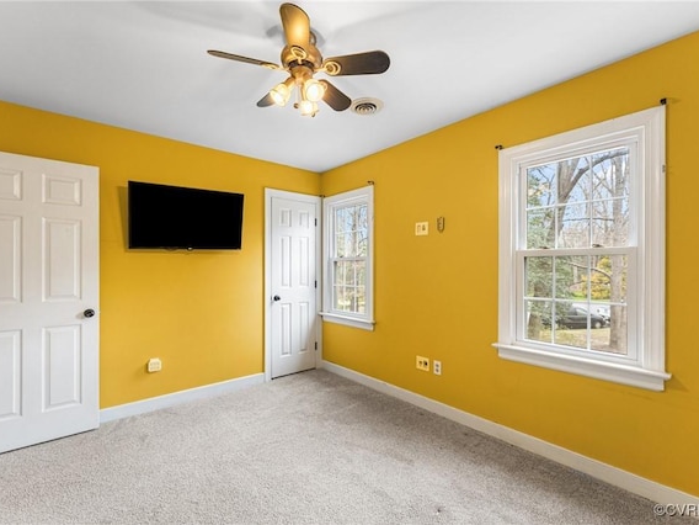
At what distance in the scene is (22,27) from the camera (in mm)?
1694

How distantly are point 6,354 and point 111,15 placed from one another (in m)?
2.31

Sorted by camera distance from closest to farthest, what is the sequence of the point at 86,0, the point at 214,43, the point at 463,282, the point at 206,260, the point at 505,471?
the point at 86,0
the point at 214,43
the point at 505,471
the point at 463,282
the point at 206,260

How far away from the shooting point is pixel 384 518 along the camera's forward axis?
5.94 feet

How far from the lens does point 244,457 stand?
2.33 meters

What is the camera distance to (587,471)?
2.19 metres

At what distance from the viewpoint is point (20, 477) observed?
2054 millimetres

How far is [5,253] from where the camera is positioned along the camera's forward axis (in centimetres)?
233

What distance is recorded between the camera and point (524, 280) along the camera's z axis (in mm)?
2544

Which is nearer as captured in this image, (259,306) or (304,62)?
(304,62)

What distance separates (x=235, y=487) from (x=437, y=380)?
179 cm

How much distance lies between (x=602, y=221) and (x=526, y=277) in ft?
1.90

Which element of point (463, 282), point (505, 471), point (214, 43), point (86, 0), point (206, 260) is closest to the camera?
point (86, 0)

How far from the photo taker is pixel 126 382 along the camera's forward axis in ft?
9.59

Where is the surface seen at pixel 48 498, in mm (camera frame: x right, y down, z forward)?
(-1684, 1318, 1886)

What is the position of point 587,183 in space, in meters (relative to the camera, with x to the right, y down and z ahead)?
(1.52, -0.51, 2.28)

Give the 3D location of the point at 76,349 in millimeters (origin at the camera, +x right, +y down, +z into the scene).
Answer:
(-2092, 665, 2593)

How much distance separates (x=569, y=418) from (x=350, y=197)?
278 cm

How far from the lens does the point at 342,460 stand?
2.32 m

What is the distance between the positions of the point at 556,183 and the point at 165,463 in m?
3.21

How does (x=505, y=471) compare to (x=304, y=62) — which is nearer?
(x=304, y=62)

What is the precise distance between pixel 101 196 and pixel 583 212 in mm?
3611

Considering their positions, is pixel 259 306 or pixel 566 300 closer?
pixel 566 300
